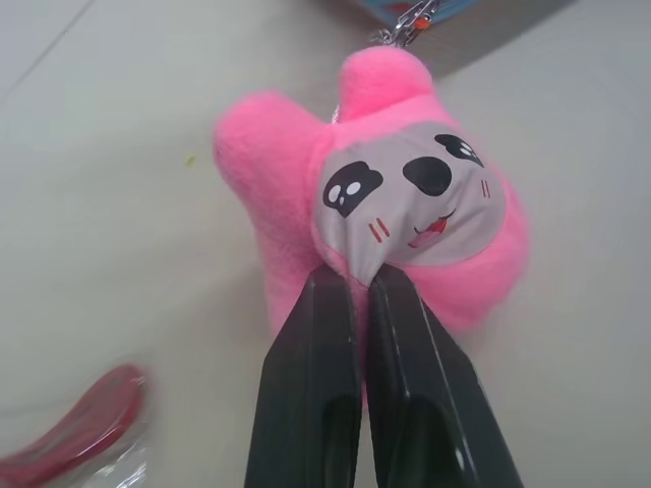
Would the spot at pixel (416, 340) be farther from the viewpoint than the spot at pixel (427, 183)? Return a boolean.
false

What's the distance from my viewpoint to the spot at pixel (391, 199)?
8.9 centimetres

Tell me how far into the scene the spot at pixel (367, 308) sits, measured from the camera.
7.9 centimetres

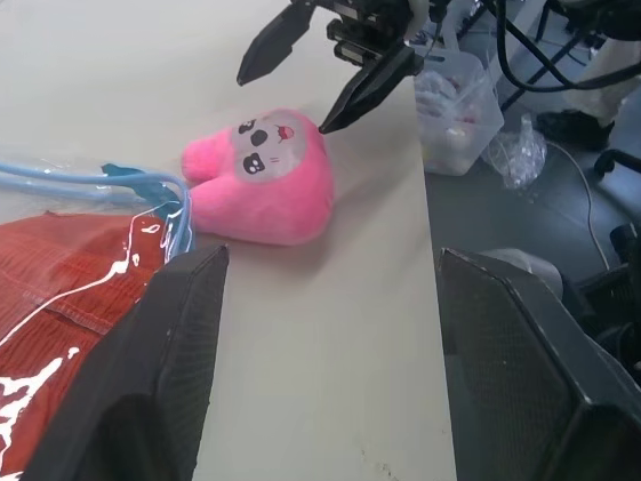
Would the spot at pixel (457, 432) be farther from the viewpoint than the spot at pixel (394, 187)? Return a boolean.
false

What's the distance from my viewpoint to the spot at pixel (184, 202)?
25.2 centimetres

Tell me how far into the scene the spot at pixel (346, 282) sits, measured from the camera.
26.1 centimetres

